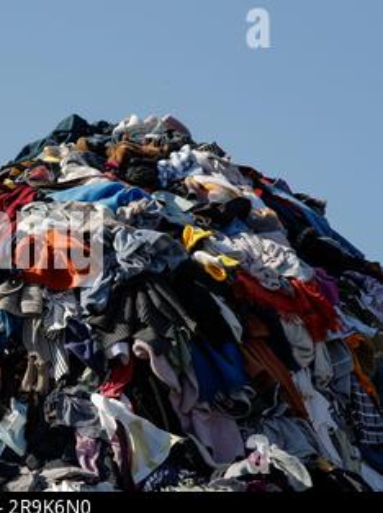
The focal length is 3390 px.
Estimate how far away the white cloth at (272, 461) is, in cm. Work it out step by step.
Edges: (225, 471), (313, 485)
Real span ≈ 35.2 cm
Span in pixels = sqrt((313 - 225)^2 + (485 - 471)^2) = 89 px
Distance = focal length * real span / span in pixels = 3390 * 35.2 / 89 = 1340.8 cm
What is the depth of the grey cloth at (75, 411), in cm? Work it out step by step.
Edges: (43, 410), (97, 410)
Real span ≈ 21.8 cm
Span in pixels = 97 - 43 = 54 px
Distance = focal length * real span / span in pixels = 3390 * 21.8 / 54 = 1368.6 cm
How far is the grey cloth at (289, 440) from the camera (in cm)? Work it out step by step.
Edges: (266, 418), (319, 454)
Real span ≈ 26.7 cm
Span in pixels = sqrt((319 - 266)^2 + (454 - 418)^2) = 64 px
Distance = focal length * real span / span in pixels = 3390 * 26.7 / 64 = 1414.3 cm
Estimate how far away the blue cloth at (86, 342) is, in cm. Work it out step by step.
Edges: (68, 318), (98, 372)
Real span ≈ 25.1 cm
Span in pixels = sqrt((98 - 68)^2 + (372 - 318)^2) = 62 px
Distance = focal length * real span / span in pixels = 3390 * 25.1 / 62 = 1372.4 cm
